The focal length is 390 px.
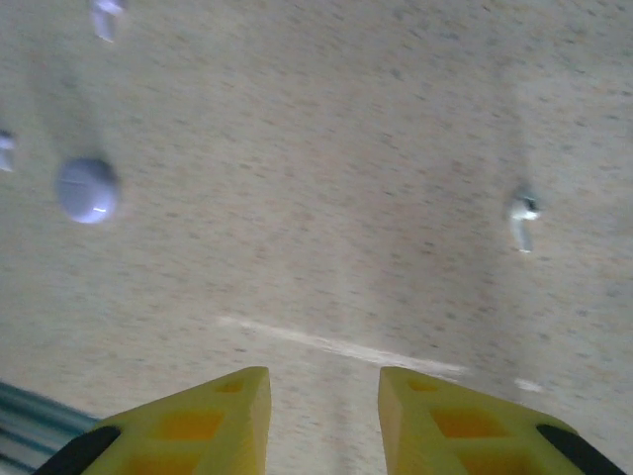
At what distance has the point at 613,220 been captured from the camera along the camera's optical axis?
0.640ft

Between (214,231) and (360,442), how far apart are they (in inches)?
6.92

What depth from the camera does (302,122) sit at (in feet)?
0.794

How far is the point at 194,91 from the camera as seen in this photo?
26.4 centimetres

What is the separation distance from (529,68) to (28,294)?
425 mm

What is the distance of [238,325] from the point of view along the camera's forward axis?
27.8cm

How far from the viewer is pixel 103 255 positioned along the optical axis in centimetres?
31.2

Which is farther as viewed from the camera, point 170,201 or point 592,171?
point 170,201

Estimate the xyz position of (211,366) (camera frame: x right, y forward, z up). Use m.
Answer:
(-0.080, 0.291, -0.094)

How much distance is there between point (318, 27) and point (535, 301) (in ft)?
0.662

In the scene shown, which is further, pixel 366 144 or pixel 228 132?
pixel 228 132

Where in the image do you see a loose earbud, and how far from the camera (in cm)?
(521, 220), 20.8 cm

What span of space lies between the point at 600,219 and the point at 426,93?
112 millimetres

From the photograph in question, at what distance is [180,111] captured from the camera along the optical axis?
0.885 feet

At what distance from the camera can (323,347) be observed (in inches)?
10.14

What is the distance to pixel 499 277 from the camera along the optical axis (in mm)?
216

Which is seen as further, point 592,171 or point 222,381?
point 592,171

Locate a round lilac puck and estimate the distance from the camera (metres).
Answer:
(87, 189), 0.282 metres

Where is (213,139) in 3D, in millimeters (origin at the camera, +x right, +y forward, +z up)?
(-72, 264, 70)
